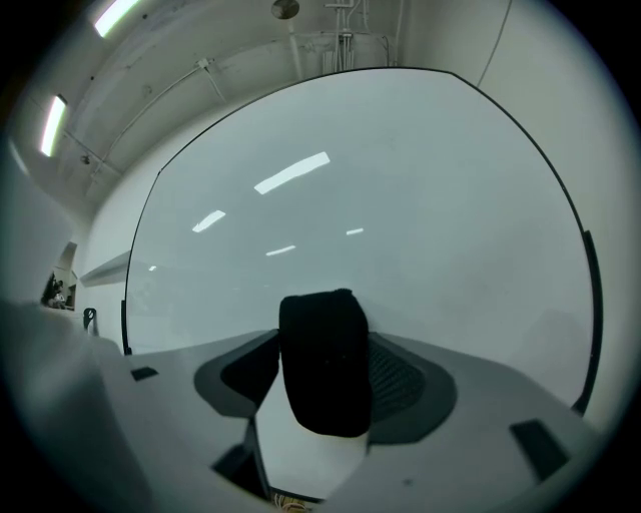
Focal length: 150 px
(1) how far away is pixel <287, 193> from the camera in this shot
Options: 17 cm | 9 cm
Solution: 17 cm
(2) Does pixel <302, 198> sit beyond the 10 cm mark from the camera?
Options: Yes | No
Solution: Yes
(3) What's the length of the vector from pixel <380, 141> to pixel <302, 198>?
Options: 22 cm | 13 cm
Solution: 13 cm
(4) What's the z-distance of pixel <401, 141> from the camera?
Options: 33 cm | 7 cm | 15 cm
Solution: 15 cm
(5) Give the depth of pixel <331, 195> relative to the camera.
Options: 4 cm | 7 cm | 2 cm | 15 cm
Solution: 15 cm
